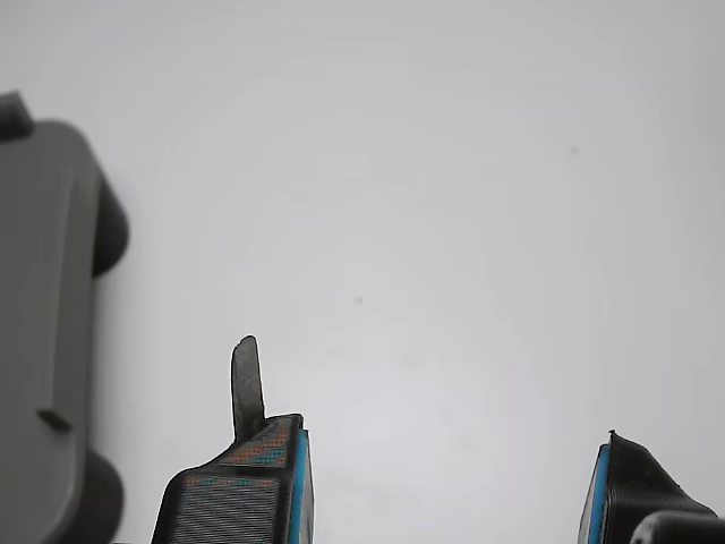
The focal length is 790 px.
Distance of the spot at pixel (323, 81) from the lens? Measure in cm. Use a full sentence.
The depth of the spot at pixel (323, 81) is 35.8 centimeters.
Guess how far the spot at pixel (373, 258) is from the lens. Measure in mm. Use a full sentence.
From the lens, the spot at pixel (373, 258) is about 316 millimeters away.
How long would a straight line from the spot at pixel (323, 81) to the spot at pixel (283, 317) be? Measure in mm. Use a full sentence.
Between the spot at pixel (323, 81) and the spot at pixel (283, 317), the distance is 122 millimeters.
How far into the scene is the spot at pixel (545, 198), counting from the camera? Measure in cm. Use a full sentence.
Along the camera's viewing axis, the spot at pixel (545, 198) is 32.8 centimeters out.
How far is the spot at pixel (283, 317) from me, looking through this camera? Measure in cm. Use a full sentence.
The spot at pixel (283, 317) is at a depth of 30.6 centimeters.
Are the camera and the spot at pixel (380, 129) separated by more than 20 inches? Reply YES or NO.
NO
